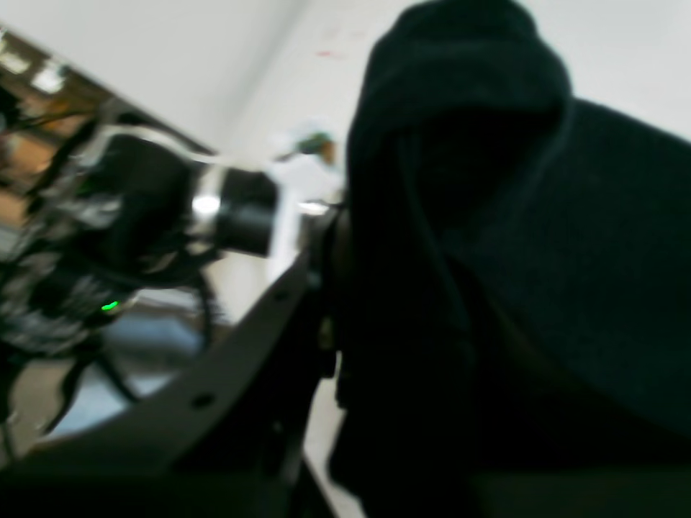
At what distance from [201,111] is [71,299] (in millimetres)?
647

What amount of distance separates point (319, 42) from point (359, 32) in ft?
0.318

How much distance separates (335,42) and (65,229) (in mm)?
466

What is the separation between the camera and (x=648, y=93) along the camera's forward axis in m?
0.240

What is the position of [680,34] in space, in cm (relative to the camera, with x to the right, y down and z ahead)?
(22.0, -14.8, 24.0)

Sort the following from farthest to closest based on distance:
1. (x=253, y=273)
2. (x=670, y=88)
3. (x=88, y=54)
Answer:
(x=88, y=54)
(x=253, y=273)
(x=670, y=88)

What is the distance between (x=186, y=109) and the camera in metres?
0.803

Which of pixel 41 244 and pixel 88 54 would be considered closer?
pixel 41 244

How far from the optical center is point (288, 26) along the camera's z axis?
0.727m

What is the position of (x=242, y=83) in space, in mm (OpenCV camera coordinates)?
(-196, -339, 776)

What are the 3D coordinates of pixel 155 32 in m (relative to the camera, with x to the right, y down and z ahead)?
(-0.330, -0.397, 0.717)

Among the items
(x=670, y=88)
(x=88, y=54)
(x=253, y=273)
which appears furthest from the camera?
(x=88, y=54)

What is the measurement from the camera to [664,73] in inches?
9.35

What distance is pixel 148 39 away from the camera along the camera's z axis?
0.720 m

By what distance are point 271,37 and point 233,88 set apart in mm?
123

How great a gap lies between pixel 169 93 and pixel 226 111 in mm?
110

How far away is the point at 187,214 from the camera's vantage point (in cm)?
25.4

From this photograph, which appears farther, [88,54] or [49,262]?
[88,54]

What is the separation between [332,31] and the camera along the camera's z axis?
1.941 ft

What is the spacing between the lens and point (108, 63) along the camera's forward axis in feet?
2.382

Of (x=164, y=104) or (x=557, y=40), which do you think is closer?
(x=557, y=40)

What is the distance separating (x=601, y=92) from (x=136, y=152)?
0.311 m

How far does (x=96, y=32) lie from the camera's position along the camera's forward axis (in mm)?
694
